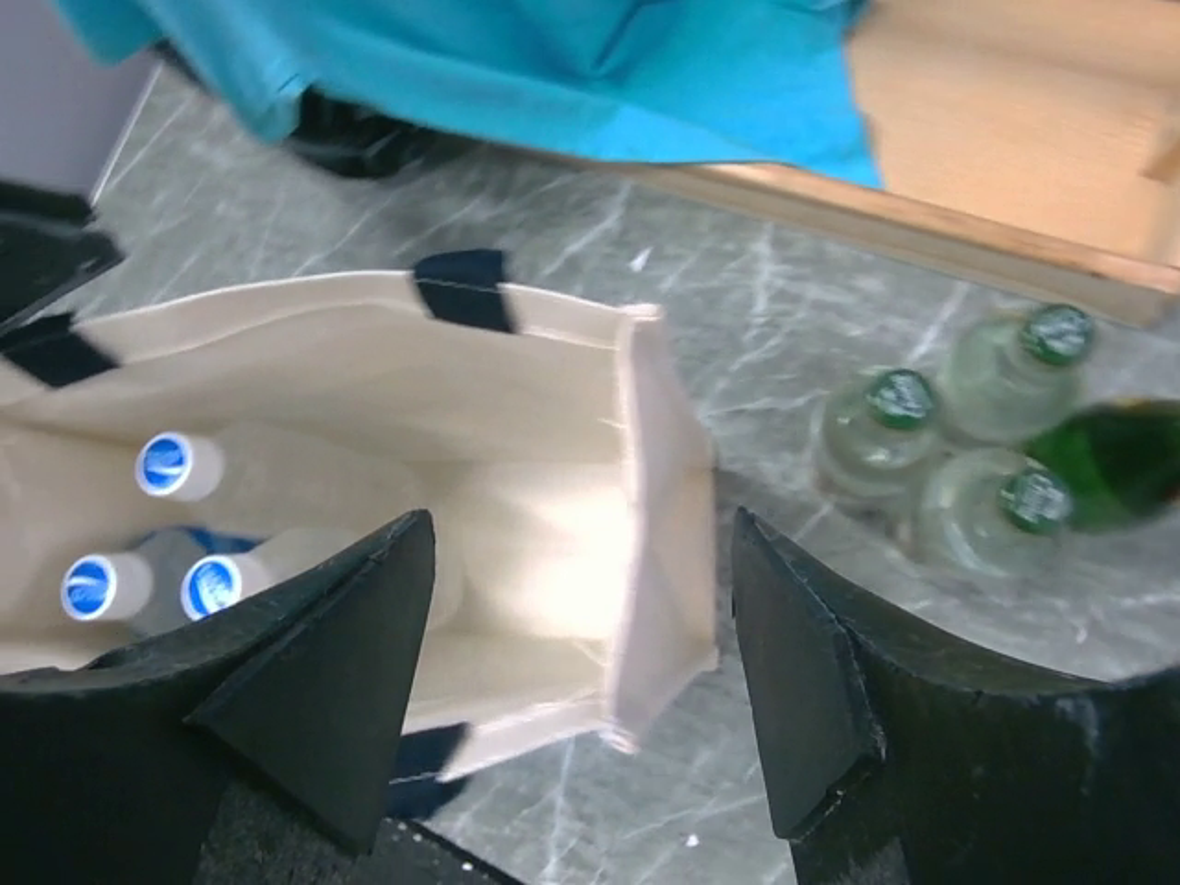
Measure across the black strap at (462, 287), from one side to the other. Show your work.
Actual size ≈ 2.9 cm
Opposite edges: (458, 251), (467, 324)
Size in pixels = √((467 − 458)² + (324 − 251)²) = 74 px
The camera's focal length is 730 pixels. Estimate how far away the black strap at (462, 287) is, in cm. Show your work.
Depth = focal length × actual size / size in pixels = 730 × 2.9 / 74 = 28.6 cm
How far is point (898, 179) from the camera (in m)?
0.488
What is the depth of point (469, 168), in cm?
57.0
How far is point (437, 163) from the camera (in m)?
0.577
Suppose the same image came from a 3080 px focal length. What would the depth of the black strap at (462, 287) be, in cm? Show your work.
Depth = focal length × actual size / size in pixels = 3080 × 2.9 / 74 = 120.7 cm
